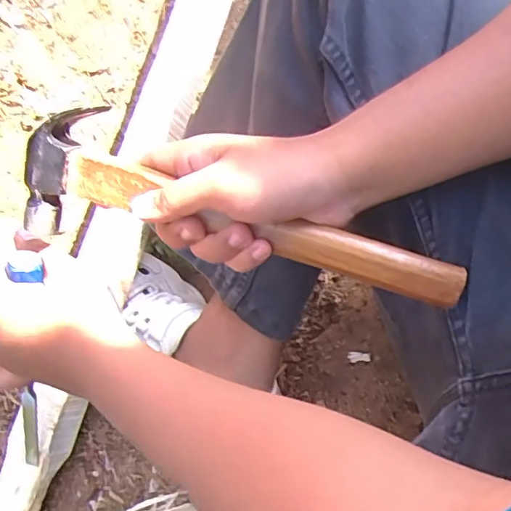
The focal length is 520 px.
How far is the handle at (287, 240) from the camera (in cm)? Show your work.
Edges: (67, 169), (464, 288)
Real span: about 25.6 cm
Span in pixels = sqrt((464 - 67)^2 + (288 - 169)^2) = 414 px
Distance = focal length * real span / span in pixels = 520 * 25.6 / 414 = 32.2 cm
